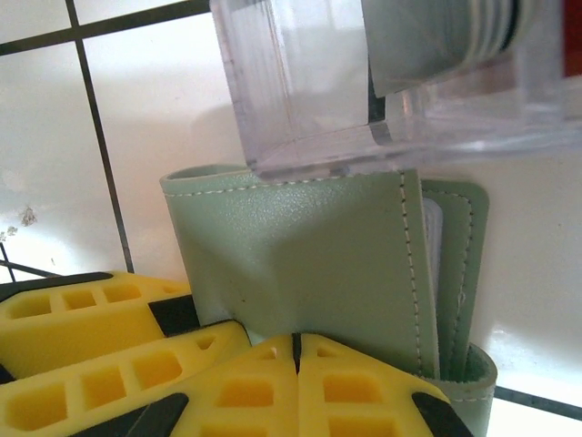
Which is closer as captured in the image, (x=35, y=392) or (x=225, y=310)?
(x=35, y=392)

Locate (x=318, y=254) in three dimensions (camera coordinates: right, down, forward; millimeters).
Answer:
(6, 7, 82)

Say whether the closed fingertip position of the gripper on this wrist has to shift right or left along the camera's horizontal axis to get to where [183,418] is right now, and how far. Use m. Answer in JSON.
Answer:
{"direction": "left", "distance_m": 0.019}

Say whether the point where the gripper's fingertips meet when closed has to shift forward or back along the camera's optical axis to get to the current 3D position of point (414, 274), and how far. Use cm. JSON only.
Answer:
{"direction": "back", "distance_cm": 1.9}

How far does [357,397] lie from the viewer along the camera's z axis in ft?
0.237

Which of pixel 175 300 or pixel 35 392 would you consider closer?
pixel 35 392

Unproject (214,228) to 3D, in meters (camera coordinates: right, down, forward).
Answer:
(-0.020, 0.001, 0.094)

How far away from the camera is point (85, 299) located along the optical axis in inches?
4.36

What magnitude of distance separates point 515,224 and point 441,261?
0.057ft

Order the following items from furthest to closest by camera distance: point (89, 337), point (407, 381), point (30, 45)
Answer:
point (30, 45) → point (89, 337) → point (407, 381)

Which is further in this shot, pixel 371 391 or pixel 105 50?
pixel 105 50

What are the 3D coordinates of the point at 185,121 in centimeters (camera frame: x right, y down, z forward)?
(-3.2, -3.1, 10.9)

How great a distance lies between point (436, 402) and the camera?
60 millimetres

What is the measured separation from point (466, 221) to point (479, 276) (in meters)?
0.015

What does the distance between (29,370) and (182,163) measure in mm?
71

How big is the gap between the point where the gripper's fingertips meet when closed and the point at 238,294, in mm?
23

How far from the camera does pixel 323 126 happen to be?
3.55 inches

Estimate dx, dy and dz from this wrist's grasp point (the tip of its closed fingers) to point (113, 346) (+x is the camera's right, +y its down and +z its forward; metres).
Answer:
(-0.055, 0.002, 0.012)

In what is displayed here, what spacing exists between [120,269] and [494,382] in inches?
5.37

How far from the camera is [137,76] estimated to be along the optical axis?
0.112m

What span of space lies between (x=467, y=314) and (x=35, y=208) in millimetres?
180

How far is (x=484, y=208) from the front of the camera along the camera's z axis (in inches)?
3.10

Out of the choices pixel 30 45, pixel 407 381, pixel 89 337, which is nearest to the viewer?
pixel 407 381

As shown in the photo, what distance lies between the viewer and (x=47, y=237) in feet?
0.546

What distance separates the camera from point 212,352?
92 mm

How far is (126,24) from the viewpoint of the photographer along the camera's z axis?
0.352ft

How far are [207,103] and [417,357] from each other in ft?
0.283
